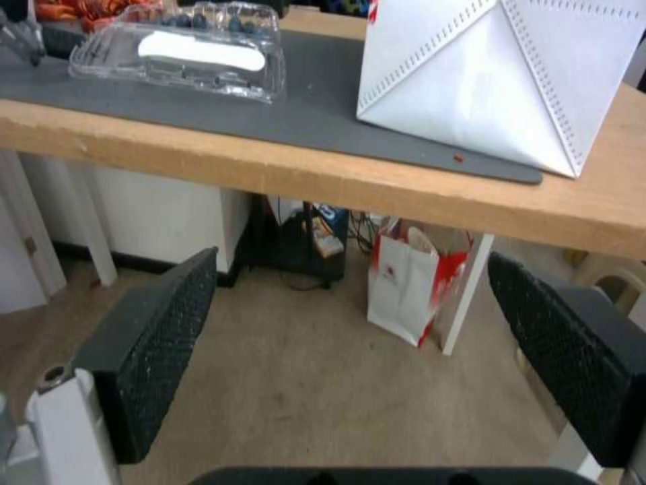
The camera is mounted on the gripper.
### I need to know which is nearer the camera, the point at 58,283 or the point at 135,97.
The point at 135,97

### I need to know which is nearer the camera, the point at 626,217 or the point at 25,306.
The point at 626,217

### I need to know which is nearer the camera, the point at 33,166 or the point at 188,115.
The point at 188,115

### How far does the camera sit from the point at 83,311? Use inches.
45.5 inches

